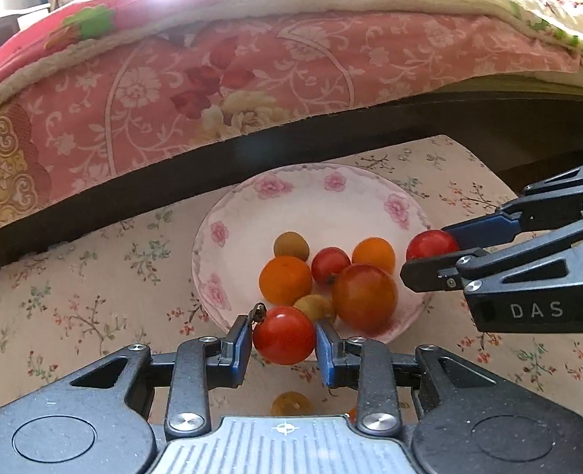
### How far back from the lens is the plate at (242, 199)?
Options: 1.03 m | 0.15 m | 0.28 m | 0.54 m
0.28 m

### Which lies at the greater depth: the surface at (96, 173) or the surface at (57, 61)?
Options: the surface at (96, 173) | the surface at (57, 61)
the surface at (96, 173)

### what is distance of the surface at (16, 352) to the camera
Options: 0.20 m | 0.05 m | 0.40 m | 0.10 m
0.20 m

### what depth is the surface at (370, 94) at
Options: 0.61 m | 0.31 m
0.31 m

